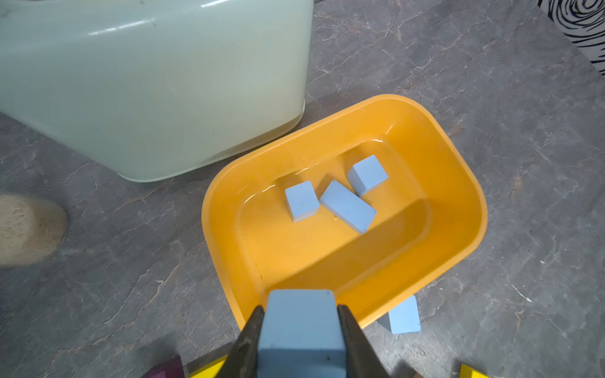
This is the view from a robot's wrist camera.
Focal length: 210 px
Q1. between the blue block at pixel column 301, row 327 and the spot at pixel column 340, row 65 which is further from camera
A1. Looks like the spot at pixel column 340, row 65.

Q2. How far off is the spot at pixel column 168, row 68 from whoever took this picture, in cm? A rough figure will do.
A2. Maybe 13cm.

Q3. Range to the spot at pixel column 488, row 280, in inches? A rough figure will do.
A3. 10in, roughly.

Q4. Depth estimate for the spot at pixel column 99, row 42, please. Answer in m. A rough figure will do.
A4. 0.11m.

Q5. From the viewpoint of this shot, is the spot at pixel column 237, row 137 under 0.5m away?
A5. yes

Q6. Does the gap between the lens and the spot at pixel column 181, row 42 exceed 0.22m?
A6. no

